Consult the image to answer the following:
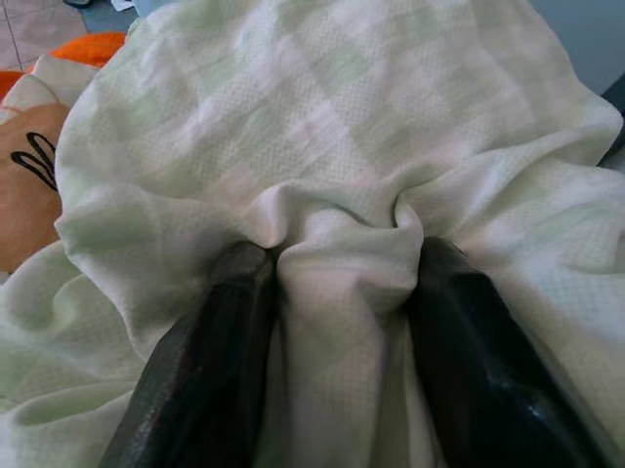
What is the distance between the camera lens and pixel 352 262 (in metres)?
0.084

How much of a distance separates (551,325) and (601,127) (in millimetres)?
59

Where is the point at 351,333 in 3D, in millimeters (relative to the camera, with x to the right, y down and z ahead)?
(7, 20, 75)

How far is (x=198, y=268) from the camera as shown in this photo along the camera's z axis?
3.55 inches

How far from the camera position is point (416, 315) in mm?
85

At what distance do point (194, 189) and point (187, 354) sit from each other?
5.2 centimetres

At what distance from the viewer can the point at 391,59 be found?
0.108 meters

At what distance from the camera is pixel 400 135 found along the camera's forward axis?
3.99 inches

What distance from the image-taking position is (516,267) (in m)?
0.087

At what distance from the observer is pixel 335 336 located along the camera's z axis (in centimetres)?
7.6

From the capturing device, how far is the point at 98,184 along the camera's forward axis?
0.093m

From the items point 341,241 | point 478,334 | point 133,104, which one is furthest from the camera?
point 133,104

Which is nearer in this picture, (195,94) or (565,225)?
(565,225)

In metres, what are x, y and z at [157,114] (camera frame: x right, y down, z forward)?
(-0.044, -0.033, 0.111)

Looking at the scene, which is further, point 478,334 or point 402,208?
point 402,208

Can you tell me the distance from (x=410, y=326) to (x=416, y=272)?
0.012 metres

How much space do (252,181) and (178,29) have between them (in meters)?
0.060

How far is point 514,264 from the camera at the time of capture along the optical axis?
0.088 m

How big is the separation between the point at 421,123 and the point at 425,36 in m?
0.029

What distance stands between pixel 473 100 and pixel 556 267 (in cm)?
4.9

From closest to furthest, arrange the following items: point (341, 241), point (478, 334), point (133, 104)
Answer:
point (478, 334) < point (341, 241) < point (133, 104)

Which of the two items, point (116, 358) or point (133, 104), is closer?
point (116, 358)

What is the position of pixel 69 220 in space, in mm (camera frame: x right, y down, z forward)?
(-50, -2, 81)
